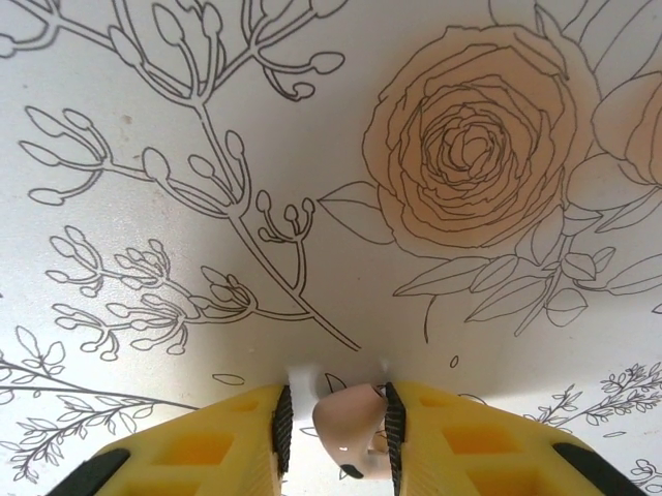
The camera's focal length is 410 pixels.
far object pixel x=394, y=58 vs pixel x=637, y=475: pixel x=637, y=475
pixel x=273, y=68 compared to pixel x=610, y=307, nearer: pixel x=273, y=68
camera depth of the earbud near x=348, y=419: 8.7 cm
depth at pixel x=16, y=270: 7.4 cm
